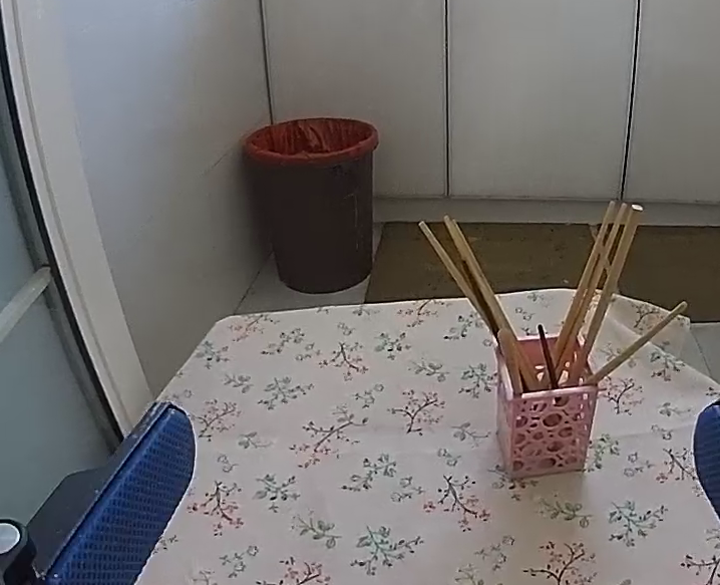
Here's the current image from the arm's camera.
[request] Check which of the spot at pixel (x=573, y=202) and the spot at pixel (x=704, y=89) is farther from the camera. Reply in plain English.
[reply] My answer is the spot at pixel (x=573, y=202).
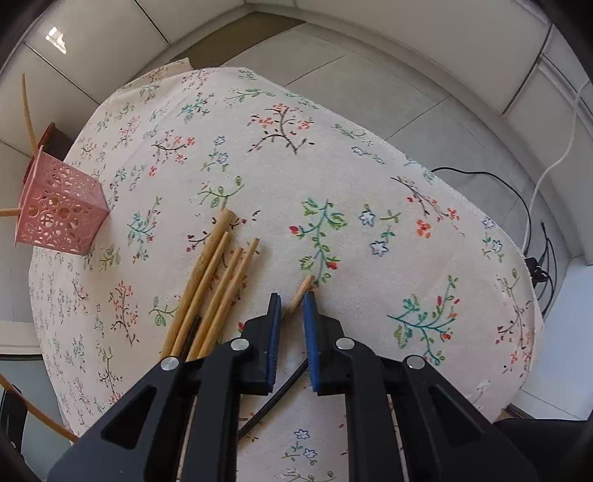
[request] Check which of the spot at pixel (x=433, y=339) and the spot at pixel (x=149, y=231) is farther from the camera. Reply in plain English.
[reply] My answer is the spot at pixel (x=149, y=231).
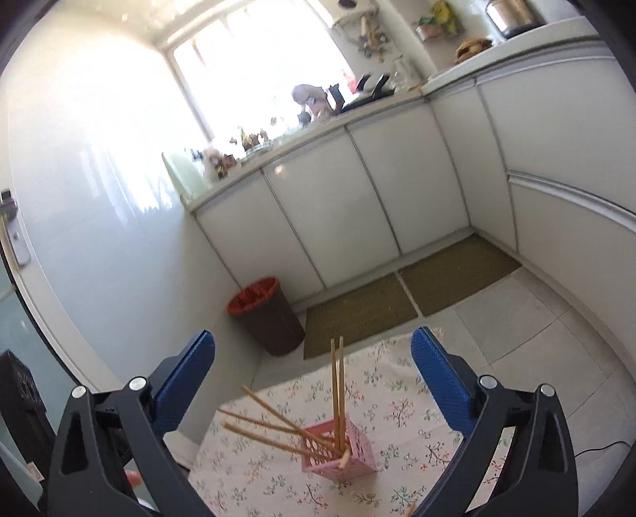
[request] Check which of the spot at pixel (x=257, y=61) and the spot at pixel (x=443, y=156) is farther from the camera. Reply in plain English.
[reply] My answer is the spot at pixel (x=257, y=61).
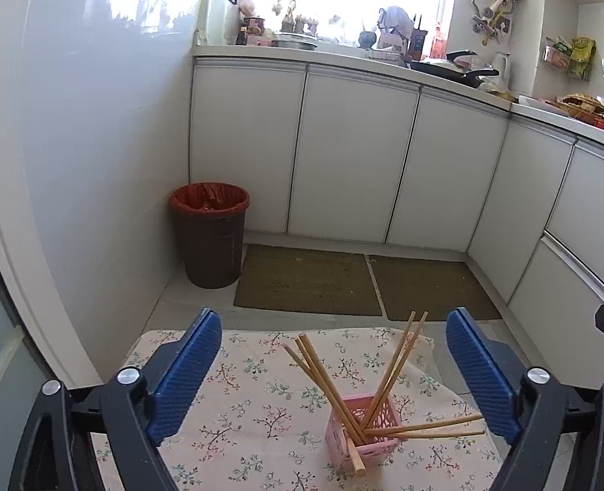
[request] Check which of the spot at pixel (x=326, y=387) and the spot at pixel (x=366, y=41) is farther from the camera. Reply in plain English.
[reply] My answer is the spot at pixel (x=366, y=41).
